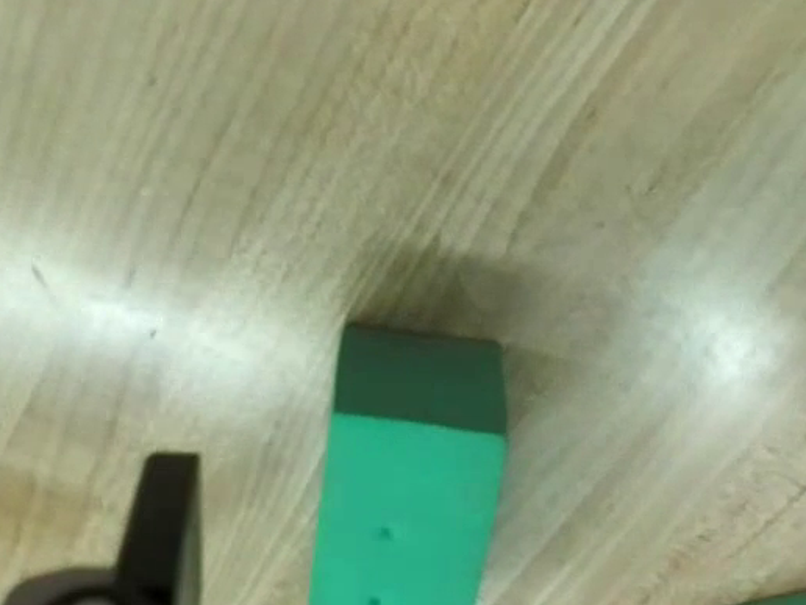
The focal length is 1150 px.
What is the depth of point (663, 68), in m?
0.232
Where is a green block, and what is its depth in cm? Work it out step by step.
Pixel: (420, 399)
Opposite edges: (320, 498), (494, 520)
Size in pixels = √((494 − 320)² + (520 − 498)²) = 175 px
Actual size ≈ 3.7 cm
Distance from the camera = focal length × actual size / size in pixels = 1150 × 3.7 / 175 = 24.3 cm
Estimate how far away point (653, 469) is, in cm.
28.2
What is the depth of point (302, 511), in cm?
29.7
